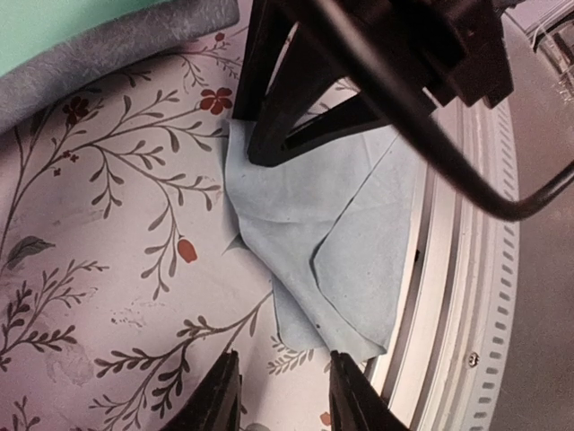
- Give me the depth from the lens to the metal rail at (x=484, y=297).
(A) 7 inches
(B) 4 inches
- A
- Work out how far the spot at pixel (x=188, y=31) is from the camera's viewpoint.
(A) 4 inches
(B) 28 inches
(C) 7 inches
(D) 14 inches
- A
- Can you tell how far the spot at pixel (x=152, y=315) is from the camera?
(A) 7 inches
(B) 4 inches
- B
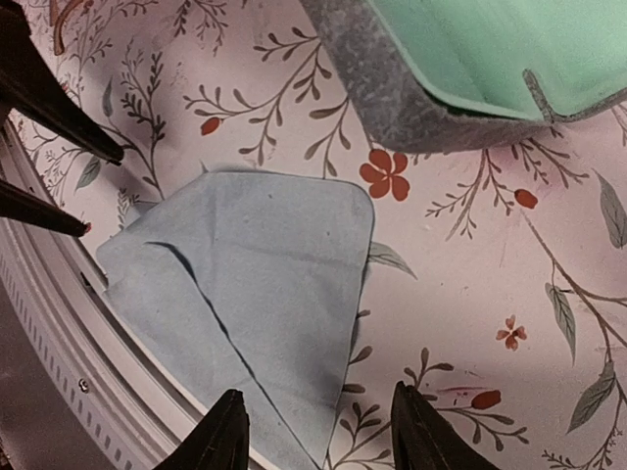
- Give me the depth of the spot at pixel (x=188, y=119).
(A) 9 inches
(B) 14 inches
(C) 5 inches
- C
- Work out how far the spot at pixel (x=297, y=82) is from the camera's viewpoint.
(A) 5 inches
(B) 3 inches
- A
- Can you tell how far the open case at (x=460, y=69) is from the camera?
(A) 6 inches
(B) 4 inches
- B
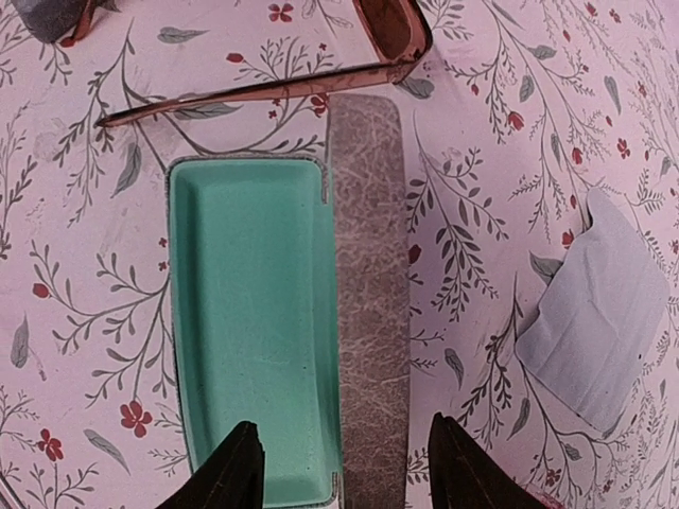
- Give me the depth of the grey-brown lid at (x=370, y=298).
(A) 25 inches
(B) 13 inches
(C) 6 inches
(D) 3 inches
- D
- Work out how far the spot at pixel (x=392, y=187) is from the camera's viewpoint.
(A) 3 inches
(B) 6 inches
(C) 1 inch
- A
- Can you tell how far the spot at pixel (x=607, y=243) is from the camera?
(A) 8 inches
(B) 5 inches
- A
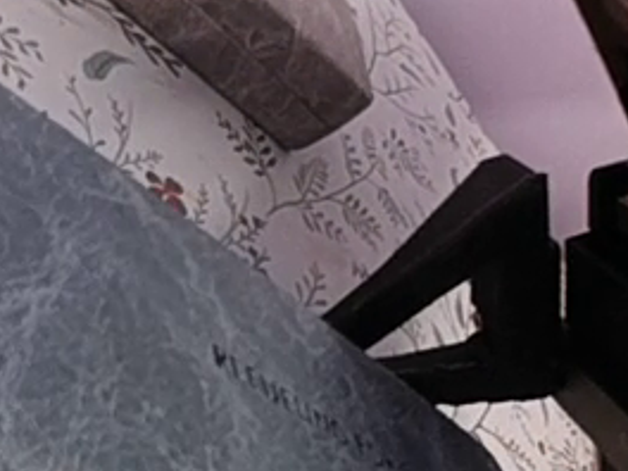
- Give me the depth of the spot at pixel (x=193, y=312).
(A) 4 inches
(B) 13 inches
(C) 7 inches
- A
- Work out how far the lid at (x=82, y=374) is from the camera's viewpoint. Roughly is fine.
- 3 inches
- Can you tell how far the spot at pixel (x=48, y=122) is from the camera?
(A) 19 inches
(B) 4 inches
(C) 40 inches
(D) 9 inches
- B
